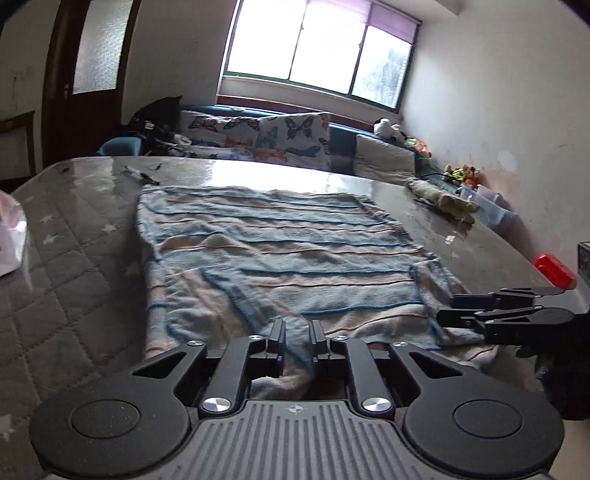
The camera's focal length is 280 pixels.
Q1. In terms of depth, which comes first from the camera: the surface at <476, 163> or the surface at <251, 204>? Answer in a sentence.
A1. The surface at <251, 204> is nearer.

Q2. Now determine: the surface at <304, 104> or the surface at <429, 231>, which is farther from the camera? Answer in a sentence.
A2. The surface at <304, 104> is the more distant one.

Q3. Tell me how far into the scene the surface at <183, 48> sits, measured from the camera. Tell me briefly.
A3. Estimated at 149 cm.

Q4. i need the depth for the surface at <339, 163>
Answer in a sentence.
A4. The camera is 215 cm from the surface at <339, 163>.

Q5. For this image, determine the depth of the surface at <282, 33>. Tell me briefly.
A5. 216 cm or so.

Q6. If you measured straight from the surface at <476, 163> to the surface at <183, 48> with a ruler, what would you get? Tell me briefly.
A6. Somewhere around 258 cm.

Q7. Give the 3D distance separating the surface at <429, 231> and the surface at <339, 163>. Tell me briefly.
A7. Straight line: 181 cm.

